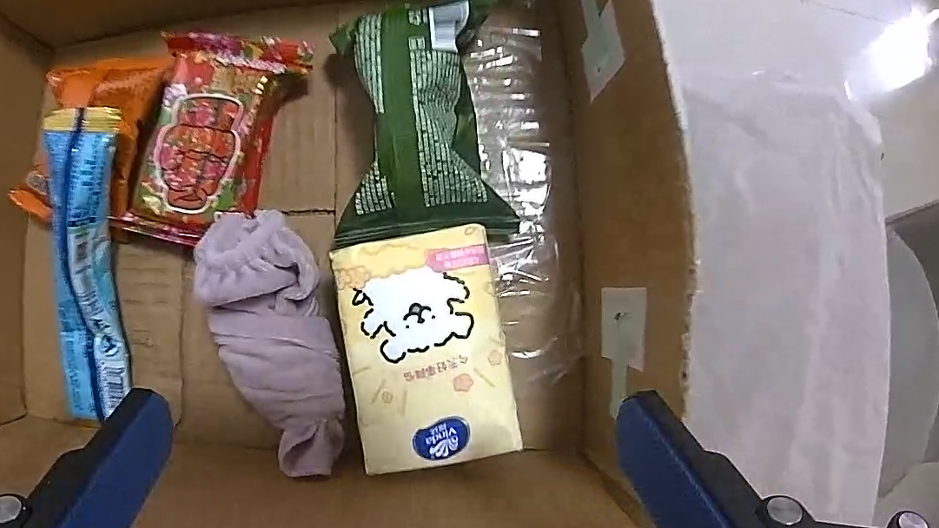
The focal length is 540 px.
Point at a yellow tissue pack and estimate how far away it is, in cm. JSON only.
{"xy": [423, 338], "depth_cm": 19.4}
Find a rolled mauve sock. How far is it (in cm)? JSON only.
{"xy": [275, 320], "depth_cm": 20.5}
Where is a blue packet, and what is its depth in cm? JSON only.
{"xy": [89, 260], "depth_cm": 22.8}
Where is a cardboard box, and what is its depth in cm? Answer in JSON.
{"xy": [649, 138], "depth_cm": 16.3}
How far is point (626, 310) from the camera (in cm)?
18.4
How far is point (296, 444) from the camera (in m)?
0.203
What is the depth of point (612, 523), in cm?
14.5
